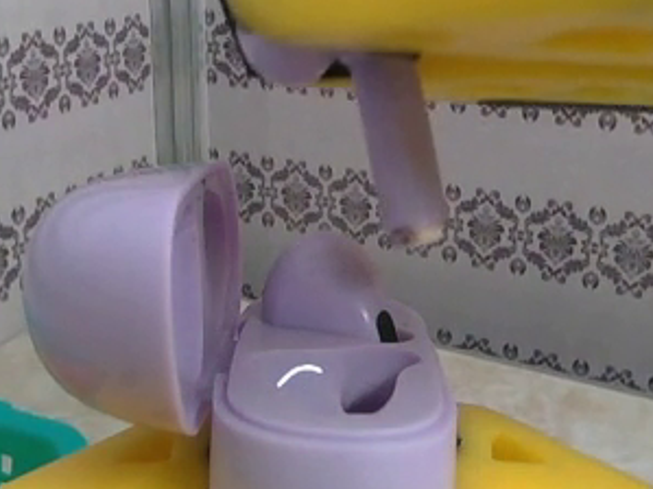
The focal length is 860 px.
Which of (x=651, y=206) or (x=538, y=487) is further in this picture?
(x=651, y=206)

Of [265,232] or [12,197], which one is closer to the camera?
[12,197]

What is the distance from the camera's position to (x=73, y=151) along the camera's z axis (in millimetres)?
714

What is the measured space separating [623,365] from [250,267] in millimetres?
352

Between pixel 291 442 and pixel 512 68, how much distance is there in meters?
0.037

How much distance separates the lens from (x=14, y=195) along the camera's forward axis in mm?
665

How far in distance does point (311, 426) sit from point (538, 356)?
0.706 m

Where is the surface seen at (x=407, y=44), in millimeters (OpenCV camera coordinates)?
(6, -16, 66)

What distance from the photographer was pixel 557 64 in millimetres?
72

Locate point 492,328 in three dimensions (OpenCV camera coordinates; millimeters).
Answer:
(143, 71, 753)

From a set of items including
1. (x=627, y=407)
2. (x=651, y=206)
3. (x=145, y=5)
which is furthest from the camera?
(x=145, y=5)

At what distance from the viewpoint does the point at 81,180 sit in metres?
0.730

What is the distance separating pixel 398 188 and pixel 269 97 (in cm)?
71.9

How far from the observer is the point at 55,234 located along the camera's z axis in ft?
0.222

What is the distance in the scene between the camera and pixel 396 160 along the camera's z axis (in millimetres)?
72

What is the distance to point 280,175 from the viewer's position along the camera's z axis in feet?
2.626

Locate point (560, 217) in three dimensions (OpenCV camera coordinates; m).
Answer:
(0.188, -0.023, 0.693)

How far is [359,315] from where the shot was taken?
85 millimetres

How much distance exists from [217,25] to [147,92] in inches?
3.56

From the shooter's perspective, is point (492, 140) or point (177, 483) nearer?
point (177, 483)

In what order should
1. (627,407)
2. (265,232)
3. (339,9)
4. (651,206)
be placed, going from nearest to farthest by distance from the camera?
(339,9)
(627,407)
(651,206)
(265,232)

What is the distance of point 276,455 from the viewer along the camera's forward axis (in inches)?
2.52
